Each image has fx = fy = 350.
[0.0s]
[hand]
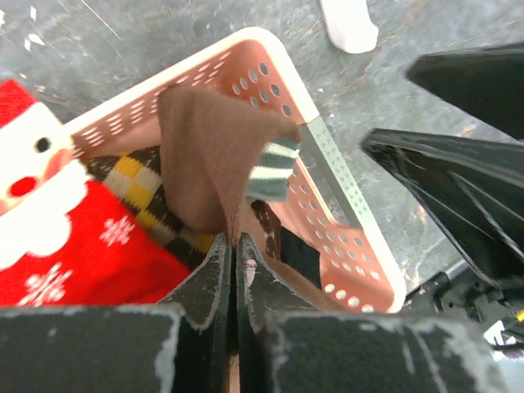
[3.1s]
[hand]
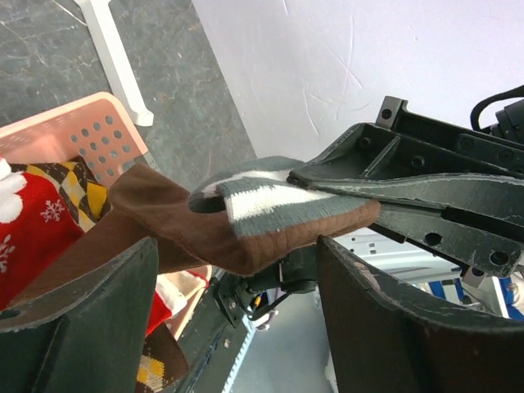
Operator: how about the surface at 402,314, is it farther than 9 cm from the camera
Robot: no
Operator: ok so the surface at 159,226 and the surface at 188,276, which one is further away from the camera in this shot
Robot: the surface at 188,276
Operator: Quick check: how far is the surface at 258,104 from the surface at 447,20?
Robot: about 38.3 cm
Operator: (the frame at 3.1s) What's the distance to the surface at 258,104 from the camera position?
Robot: about 78.9 cm
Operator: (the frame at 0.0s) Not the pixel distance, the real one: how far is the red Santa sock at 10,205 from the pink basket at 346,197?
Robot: about 18.5 cm
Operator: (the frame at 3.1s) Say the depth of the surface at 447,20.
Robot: about 64.9 cm
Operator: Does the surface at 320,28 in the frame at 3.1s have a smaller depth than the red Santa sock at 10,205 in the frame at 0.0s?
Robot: no
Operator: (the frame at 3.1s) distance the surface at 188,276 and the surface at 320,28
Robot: about 60.0 cm
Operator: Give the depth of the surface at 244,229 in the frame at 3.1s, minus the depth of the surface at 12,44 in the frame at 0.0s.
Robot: -9.6 cm
